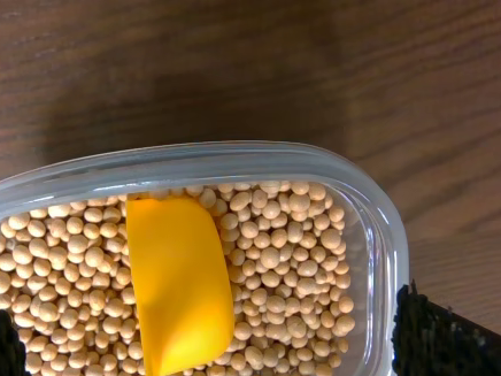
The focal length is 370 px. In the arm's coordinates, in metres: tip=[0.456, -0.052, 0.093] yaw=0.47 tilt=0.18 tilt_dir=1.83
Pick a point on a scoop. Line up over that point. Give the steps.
Scoop: pixel (177, 258)
Where the gripper would land: (191, 279)
Error right in the picture ≈ -0.005 m
Error up in the picture ≈ 0.007 m
Picture right, in the arm's axes = (cos(yaw), sin(yaw)) = (cos(0.47), sin(0.47)) = (0.892, 0.453)
Picture up, in the arm's axes = (-sin(yaw), cos(yaw)) = (-0.453, 0.892)
Move = error right · picture right + error up · picture up = -0.005 · (0.892, 0.453) + 0.007 · (-0.453, 0.892) = (-0.008, 0.004) m
Goal = tip + move = (0.456, -0.052) + (-0.008, 0.004) = (0.448, -0.048) m
Distance to move = √((-0.008)² + 0.004²) = 0.009 m
Lined up before the move (within 0.02 m)? 0.009 < 0.02, so yes
